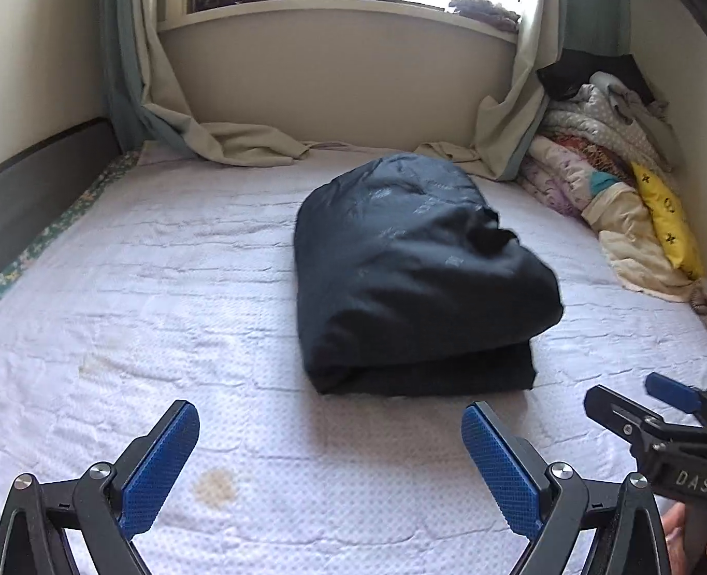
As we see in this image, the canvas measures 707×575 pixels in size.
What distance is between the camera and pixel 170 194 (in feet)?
2.155

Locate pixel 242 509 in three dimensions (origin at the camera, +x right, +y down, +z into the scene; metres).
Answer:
(-0.083, 0.170, 0.189)

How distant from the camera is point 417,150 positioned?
1000mm

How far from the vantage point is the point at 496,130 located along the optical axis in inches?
35.08

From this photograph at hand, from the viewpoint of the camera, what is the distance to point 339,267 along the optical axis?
290 millimetres

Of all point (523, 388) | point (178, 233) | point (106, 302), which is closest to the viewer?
point (523, 388)

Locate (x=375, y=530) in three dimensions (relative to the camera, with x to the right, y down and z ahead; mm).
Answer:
(21, 182, 189)

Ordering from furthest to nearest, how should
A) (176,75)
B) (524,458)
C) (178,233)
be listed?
(176,75) → (178,233) → (524,458)

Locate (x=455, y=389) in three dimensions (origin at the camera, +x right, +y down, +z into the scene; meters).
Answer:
(0.100, 0.097, 0.286)

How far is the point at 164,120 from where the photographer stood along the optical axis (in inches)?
28.14

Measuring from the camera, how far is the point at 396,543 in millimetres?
182

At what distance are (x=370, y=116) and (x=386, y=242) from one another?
85.5cm

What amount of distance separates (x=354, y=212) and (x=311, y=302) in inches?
4.58

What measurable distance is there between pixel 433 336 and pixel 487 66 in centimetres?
107.9

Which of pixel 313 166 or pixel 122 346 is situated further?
pixel 313 166

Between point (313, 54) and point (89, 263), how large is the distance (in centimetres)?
85.5

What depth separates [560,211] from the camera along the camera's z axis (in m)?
0.750

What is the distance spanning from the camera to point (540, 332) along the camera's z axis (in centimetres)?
24.6

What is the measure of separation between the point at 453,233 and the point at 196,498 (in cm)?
31.6

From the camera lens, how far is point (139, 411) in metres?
0.239

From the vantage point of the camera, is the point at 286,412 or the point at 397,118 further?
the point at 397,118

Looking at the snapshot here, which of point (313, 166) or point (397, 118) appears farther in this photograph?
point (397, 118)

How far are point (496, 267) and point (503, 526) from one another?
0.712 ft
